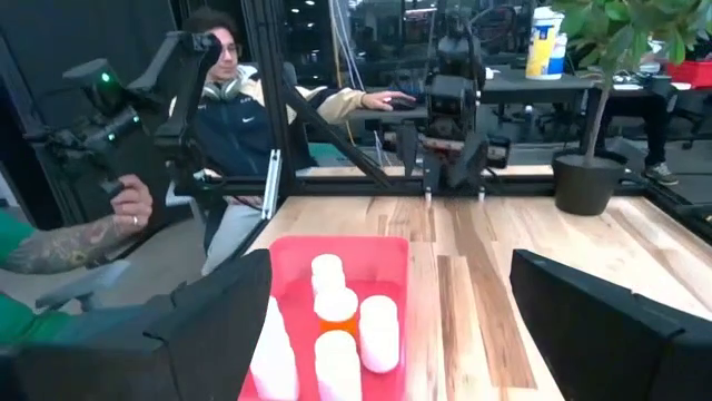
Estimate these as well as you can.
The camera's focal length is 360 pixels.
closest to fingertips? the pill bottle at (379, 329) / the red basket at (374, 255)
Reply in plain English.
Answer: Measured against the pill bottle at (379, 329) and the red basket at (374, 255), the gripper tips sit closer to the pill bottle.
